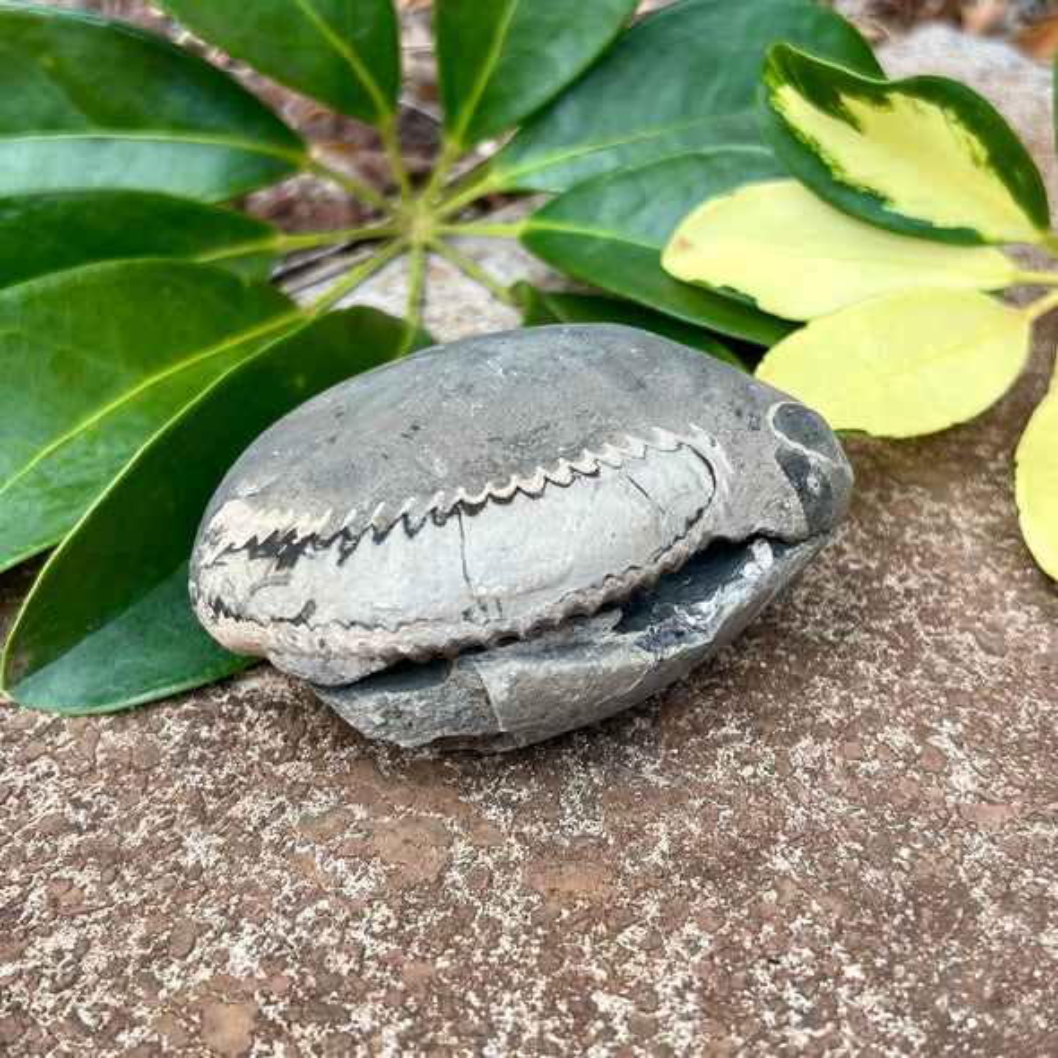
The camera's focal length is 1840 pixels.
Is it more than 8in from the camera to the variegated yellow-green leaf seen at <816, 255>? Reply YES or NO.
YES.
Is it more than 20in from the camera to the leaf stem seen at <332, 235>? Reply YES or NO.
NO.
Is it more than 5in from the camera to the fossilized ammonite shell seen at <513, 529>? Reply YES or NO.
YES.
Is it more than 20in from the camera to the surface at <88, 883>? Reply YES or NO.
NO.
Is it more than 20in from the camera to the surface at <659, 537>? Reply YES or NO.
NO.
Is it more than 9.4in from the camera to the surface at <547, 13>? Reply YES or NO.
YES.
